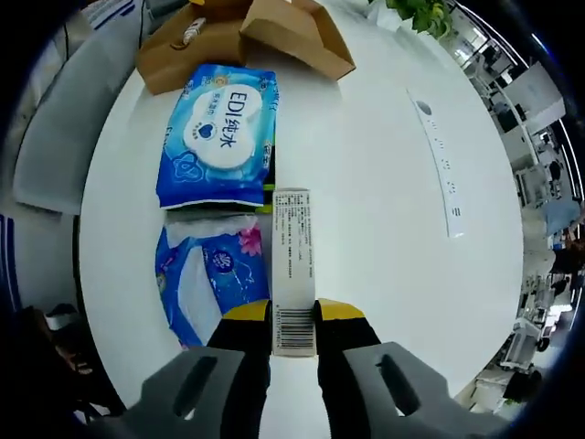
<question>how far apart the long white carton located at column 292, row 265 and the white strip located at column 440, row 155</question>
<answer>Approx. 31.7 cm</answer>
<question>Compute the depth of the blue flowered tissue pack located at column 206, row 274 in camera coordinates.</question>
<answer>Approx. 12.5 cm</answer>
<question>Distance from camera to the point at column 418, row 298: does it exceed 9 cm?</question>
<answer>Yes</answer>
